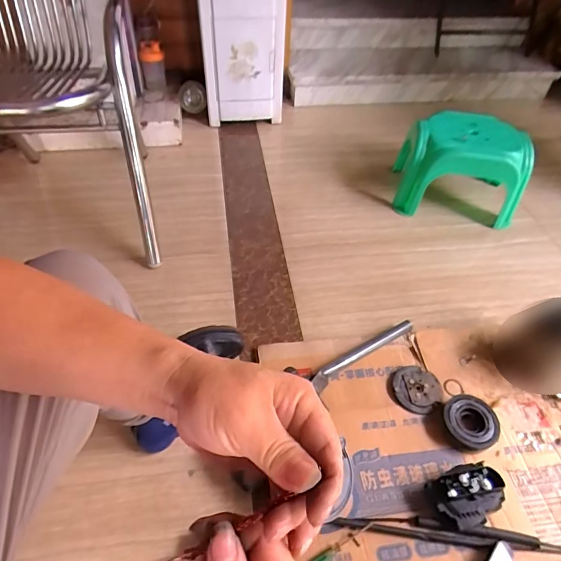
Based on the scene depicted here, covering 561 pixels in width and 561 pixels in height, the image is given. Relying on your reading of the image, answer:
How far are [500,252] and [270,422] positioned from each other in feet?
3.91

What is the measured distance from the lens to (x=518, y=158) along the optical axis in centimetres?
116.1

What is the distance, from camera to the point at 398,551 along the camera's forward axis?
0.65 m

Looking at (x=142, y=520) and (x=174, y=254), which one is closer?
(x=142, y=520)

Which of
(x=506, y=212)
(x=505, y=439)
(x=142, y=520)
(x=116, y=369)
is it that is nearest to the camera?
(x=116, y=369)

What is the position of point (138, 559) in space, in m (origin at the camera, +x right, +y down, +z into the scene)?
(-0.231, 0.452, 0.650)

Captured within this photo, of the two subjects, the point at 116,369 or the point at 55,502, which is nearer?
the point at 116,369

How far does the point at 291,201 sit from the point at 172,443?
85.9 centimetres

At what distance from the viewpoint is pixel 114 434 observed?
0.77 meters

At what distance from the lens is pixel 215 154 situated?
1.44 metres

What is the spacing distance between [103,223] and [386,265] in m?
0.82

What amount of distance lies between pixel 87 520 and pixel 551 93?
2.85 metres

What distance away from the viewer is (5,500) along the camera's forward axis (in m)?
0.35

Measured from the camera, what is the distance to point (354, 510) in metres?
0.69

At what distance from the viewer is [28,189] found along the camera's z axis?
124.5cm

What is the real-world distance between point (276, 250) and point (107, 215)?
0.52m

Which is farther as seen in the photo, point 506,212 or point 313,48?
point 313,48

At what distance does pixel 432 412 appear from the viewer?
2.681 feet

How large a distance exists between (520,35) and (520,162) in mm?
1565

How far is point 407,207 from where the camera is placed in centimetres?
130.6

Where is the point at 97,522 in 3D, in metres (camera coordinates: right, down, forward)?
(-0.309, 0.410, 0.678)

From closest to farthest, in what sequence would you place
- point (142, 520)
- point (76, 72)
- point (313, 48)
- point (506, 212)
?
1. point (142, 520)
2. point (76, 72)
3. point (506, 212)
4. point (313, 48)

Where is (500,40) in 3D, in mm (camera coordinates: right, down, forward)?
(1213, -1322, 2211)
